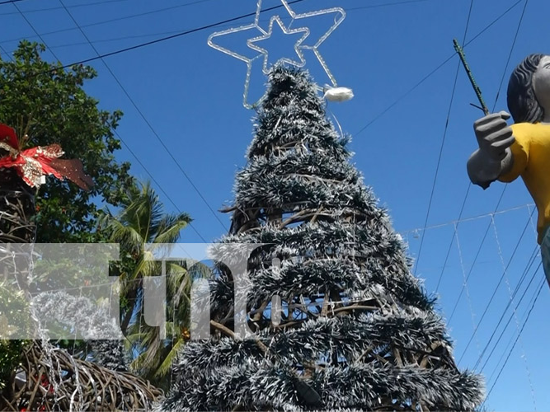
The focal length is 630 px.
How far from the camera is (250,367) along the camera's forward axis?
391 centimetres

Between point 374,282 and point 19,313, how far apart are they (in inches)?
105

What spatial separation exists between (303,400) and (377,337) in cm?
63

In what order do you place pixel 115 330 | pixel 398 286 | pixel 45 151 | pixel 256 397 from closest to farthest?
1. pixel 256 397
2. pixel 398 286
3. pixel 45 151
4. pixel 115 330

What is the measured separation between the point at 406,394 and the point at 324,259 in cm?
105

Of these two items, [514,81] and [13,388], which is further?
[13,388]

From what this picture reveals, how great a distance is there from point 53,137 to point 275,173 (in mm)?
5294

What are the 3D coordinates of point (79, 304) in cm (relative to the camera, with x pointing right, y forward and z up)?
(-259, 828, -131)

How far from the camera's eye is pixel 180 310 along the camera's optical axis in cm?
1088

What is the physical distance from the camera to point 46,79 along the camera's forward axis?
9433mm

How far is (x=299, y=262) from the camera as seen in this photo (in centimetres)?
434

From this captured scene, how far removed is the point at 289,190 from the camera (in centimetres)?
465

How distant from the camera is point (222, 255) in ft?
15.0

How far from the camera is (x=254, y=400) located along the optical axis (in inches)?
148

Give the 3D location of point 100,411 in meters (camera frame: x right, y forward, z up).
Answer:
(-1.44, 5.14, -1.69)

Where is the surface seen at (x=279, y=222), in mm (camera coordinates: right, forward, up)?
(31, 4707, -121)

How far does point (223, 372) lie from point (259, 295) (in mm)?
571

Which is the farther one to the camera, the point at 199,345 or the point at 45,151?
the point at 45,151

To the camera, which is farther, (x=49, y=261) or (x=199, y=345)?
(x=49, y=261)

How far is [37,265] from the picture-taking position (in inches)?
320

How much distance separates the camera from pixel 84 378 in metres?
5.21

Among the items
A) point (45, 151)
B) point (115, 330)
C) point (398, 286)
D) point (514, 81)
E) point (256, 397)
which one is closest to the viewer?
point (514, 81)

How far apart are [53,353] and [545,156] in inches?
158
